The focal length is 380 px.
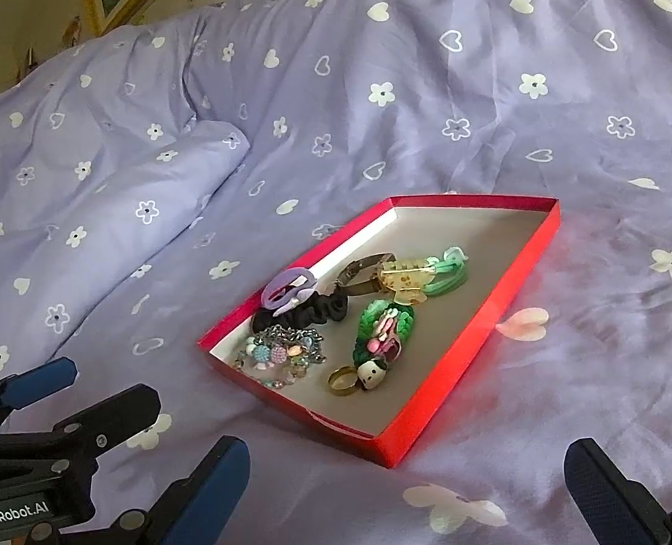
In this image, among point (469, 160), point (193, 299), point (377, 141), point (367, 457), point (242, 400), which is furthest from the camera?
point (377, 141)

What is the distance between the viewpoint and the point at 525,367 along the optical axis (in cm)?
18.8

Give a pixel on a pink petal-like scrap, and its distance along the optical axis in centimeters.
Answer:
(526, 323), 22.3 centimeters

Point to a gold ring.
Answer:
[342, 379]

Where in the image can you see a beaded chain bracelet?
[282, 353]

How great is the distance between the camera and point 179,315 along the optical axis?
16.52 inches

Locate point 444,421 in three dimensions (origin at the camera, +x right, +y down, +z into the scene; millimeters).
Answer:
(55, 77, 180)

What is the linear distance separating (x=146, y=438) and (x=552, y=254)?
36.0 centimetres

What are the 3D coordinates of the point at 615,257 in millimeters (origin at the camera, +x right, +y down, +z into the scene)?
(220, -20, 245)

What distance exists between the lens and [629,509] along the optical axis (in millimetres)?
51

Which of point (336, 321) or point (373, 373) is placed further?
point (336, 321)

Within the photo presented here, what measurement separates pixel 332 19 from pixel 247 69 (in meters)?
0.229

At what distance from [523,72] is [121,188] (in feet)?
2.317

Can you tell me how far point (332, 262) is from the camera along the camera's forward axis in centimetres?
40.6

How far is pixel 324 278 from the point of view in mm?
388

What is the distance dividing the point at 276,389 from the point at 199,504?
0.627ft

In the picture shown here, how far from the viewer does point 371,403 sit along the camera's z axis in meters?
0.215

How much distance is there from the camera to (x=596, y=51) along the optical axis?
0.400 metres

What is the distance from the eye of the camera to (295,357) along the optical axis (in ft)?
0.899

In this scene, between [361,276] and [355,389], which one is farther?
[361,276]

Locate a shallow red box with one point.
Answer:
(457, 338)
